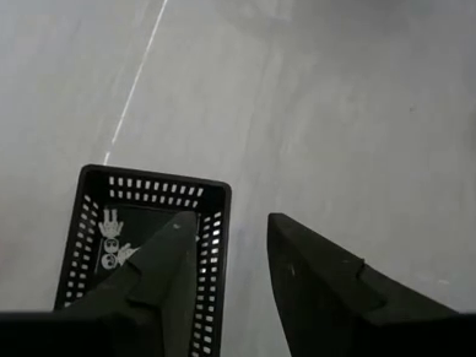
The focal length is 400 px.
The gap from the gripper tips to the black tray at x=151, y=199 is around 22 cm.
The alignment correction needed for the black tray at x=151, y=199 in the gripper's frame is 5 cm to the left and 9 cm down.
